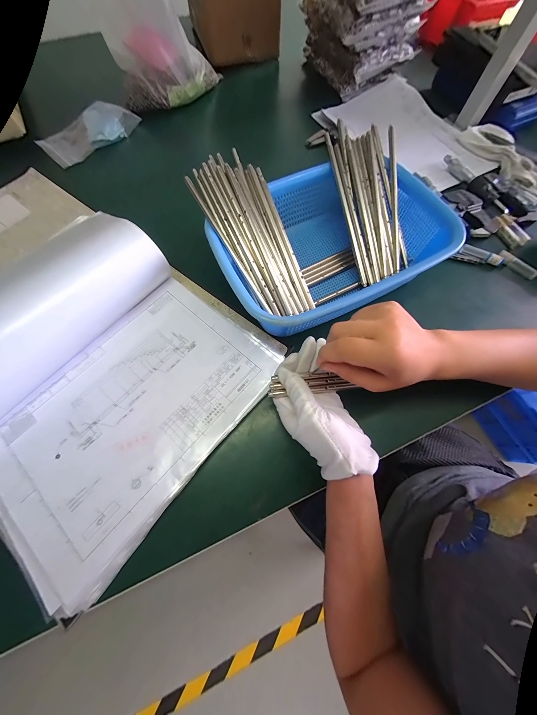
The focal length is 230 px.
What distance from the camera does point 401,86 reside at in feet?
1.57

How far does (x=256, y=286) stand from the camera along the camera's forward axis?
29.4 centimetres

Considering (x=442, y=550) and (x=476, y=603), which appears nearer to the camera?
(x=476, y=603)

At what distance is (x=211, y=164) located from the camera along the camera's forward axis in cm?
28.9

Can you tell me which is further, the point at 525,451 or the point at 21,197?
the point at 525,451

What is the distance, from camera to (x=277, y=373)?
0.24 m

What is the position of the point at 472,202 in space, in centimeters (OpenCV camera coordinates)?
(32.1, -24.4, 36.7)

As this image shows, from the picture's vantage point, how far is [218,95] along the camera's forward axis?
54.1 cm

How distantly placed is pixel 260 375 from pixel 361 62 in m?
0.65

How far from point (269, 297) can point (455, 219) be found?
244 mm

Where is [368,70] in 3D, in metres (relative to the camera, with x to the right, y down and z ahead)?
(0.199, -0.571, 0.463)

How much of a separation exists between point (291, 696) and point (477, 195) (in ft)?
5.09

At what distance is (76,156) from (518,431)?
1373 mm

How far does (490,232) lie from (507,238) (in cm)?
2.8

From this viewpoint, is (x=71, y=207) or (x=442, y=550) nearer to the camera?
(x=442, y=550)

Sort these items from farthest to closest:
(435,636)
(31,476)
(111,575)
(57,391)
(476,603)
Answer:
(57,391) → (31,476) → (111,575) → (435,636) → (476,603)

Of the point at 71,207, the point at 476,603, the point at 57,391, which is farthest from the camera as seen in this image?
the point at 71,207

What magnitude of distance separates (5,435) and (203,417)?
220 millimetres

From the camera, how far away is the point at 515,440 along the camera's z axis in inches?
30.93

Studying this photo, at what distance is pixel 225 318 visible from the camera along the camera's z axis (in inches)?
12.29

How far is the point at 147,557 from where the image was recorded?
22.7cm

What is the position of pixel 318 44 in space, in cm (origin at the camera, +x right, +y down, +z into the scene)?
(10.8, -67.7, 50.5)

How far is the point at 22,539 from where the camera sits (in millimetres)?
225
